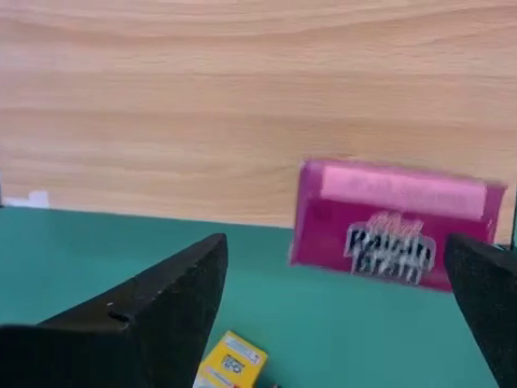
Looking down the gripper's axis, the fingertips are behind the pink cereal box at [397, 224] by 2 centimeters.
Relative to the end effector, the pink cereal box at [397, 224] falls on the right.
